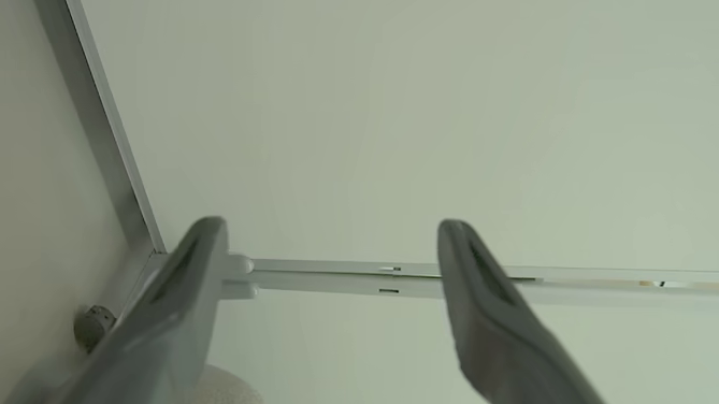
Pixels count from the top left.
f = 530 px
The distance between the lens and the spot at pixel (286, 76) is 70.5 centimetres.
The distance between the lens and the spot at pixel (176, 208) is 85.9 centimetres.
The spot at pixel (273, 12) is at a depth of 65.3 centimetres.
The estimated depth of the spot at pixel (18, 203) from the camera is 65.0 centimetres.
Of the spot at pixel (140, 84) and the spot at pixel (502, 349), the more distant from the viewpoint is the spot at pixel (140, 84).
